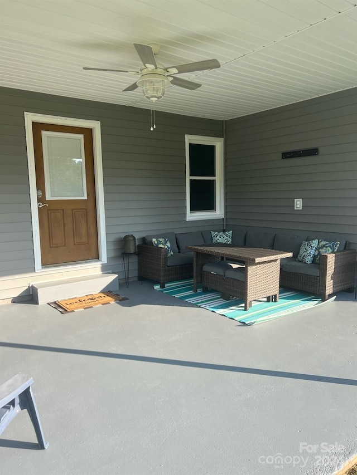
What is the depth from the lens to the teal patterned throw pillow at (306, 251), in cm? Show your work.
Edge pixels: (315, 239), (307, 264)
Real span across the view ≈ 35.4 cm
Span in the image = √((315 - 307)² + (264 - 239)²) = 26 px
Focal length ≈ 350 px
Distance = focal length · real span / span in the image = 350 · 35.4 / 26 = 476.5 cm
